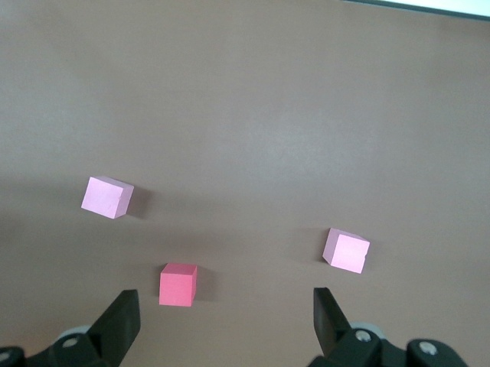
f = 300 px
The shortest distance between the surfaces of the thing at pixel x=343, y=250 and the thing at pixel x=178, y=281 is 24.8 cm.
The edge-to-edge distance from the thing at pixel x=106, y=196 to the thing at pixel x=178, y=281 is 12.6 cm.
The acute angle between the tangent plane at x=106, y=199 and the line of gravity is 89 deg.
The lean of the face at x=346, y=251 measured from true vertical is 88 deg.
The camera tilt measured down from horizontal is 87 deg.
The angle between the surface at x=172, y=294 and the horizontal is 0 deg.
